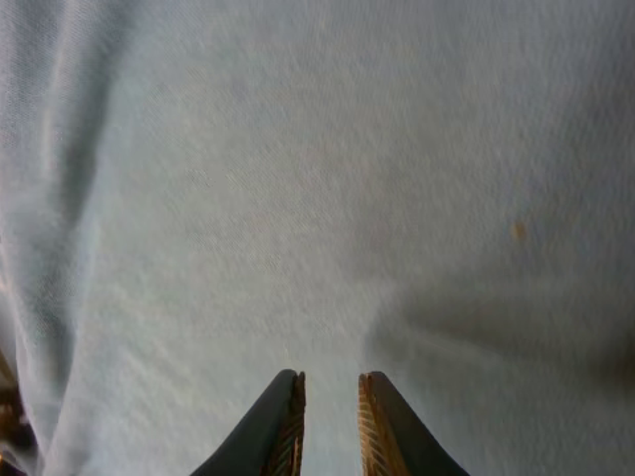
the spot at (270, 403) compared to the spot at (97, 200), nearer: The spot at (270, 403)
lens-to-spot at (519, 230) distance: 9.1 cm
relative depth the spot at (102, 349) wrt the spot at (622, 439): 14.3 cm
